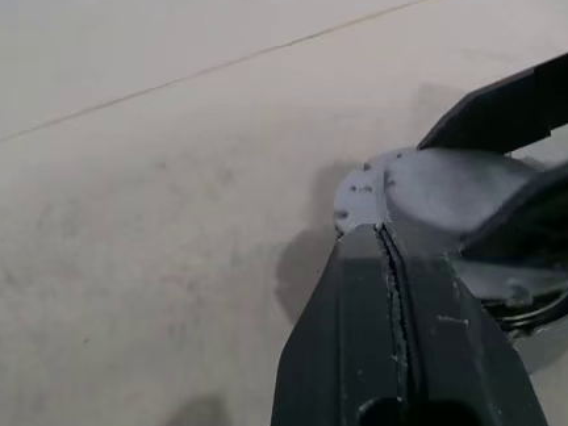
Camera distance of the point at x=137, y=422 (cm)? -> 17.9 centimetres
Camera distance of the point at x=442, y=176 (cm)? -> 17.5 centimetres
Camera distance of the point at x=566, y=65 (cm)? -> 16.6 centimetres
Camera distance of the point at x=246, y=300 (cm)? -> 21.2 centimetres
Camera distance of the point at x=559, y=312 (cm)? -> 14.4 centimetres
